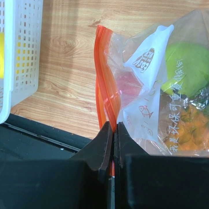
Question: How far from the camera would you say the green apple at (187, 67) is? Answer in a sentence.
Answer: The z-distance from the camera to the green apple at (187, 67) is 9.5 inches.

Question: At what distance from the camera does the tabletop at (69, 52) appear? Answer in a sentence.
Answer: Looking through the camera, the tabletop at (69, 52) is about 13.4 inches away.

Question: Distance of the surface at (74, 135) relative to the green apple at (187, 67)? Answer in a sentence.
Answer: The distance separating the green apple at (187, 67) and the surface at (74, 135) is roughly 9.6 inches.

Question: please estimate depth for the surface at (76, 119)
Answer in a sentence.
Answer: The z-distance from the camera to the surface at (76, 119) is 14.2 inches.

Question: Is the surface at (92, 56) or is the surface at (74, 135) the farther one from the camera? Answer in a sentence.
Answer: Given the surface at (92, 56) and the surface at (74, 135), the farther one from the lens is the surface at (74, 135).

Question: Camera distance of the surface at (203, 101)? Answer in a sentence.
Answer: The surface at (203, 101) has a depth from the camera of 9.5 inches.

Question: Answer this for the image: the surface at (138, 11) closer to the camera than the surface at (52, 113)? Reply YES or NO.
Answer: YES.

